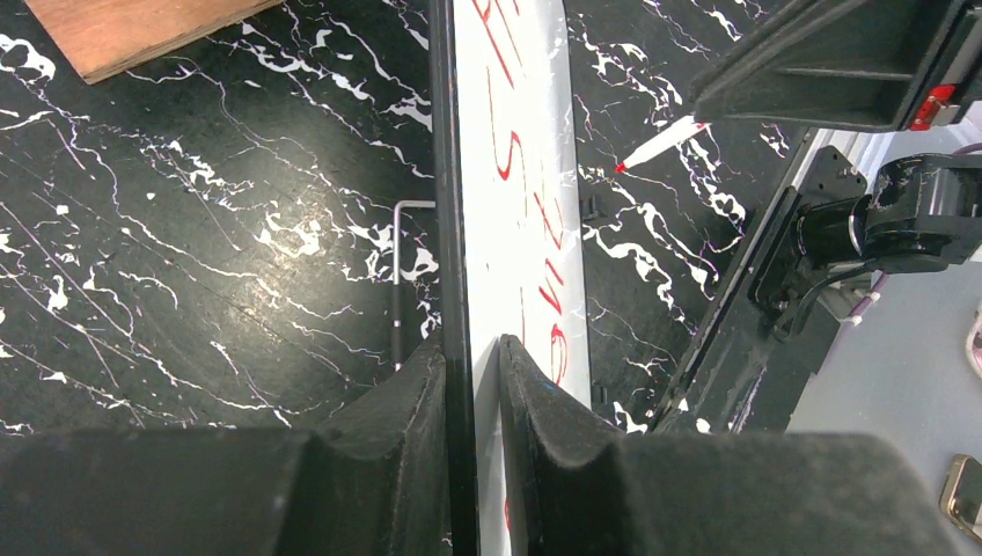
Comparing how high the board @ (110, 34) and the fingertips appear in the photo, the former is higher.
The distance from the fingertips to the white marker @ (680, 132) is 169mm.
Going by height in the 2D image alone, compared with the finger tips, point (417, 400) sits lower.
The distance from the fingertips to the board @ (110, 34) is 331mm.
